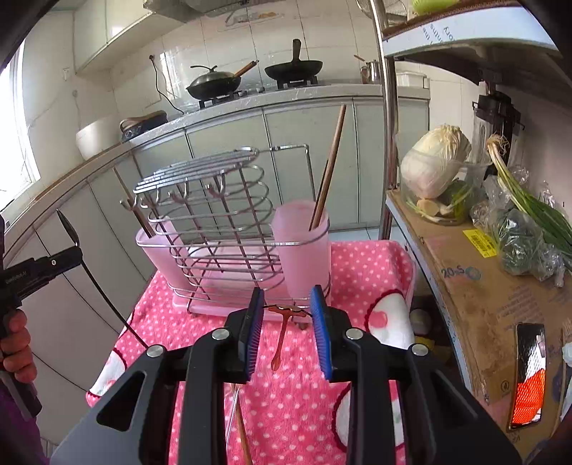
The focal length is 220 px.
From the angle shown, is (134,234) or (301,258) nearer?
(301,258)

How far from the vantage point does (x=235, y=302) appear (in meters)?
0.316

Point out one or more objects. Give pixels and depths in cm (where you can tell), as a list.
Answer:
- pink cup (304, 250): 22.0 cm
- metal shelf (390, 118): 42.7 cm
- cardboard sheet (476, 286)
- small amber spoon (282, 329)

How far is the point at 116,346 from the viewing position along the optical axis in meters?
0.287

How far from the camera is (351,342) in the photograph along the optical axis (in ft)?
0.234

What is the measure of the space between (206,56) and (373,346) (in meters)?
1.717

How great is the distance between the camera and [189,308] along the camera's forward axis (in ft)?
1.059

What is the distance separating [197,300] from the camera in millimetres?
329

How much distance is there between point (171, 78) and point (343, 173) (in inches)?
55.52

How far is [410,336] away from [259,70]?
1564mm

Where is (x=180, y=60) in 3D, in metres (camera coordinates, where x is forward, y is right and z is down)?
(1.060, -0.763, -1.252)

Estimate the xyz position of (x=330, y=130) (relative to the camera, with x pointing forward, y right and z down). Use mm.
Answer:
(882, 193, -464)

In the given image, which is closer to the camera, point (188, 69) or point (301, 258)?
point (301, 258)

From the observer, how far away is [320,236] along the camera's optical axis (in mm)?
212

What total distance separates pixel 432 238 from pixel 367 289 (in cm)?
17.3

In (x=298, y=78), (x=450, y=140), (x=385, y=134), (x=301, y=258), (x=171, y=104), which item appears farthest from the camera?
(x=171, y=104)

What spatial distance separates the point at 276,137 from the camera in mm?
917

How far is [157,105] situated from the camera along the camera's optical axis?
1.256 meters
